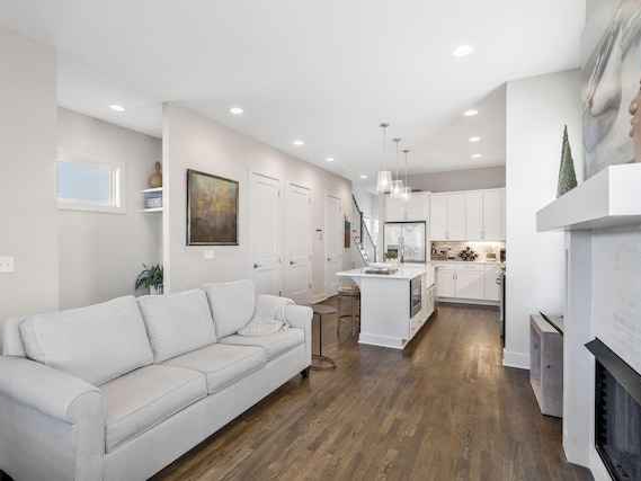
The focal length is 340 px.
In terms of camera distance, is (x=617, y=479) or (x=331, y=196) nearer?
(x=617, y=479)

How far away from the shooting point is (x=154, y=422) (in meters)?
1.80

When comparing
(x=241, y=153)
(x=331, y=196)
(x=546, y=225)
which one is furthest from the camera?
(x=331, y=196)

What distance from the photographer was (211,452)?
6.87 feet

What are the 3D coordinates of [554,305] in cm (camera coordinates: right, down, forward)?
(227, 63, 342)

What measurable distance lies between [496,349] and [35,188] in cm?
499

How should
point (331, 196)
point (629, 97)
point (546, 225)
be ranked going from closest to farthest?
point (629, 97) → point (546, 225) → point (331, 196)

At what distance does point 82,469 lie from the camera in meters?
1.48

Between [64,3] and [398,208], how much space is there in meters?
6.77

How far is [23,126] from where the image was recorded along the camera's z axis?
8.63 ft

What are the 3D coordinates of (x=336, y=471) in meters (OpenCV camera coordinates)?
(0.09, 1.32, 1.96)

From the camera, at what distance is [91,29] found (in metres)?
2.55

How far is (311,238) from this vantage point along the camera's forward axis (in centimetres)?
681

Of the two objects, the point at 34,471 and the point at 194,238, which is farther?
the point at 194,238

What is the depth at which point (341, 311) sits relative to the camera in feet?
20.6

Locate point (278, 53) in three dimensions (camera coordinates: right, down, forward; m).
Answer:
(-0.36, -1.61, 2.94)

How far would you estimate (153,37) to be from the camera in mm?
2672

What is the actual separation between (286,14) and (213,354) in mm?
2528

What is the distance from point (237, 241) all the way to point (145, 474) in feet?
11.0

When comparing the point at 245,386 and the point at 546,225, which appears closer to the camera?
the point at 546,225

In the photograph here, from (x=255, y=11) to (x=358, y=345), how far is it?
11.9 ft

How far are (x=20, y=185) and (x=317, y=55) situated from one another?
2.65m

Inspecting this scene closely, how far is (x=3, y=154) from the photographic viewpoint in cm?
252
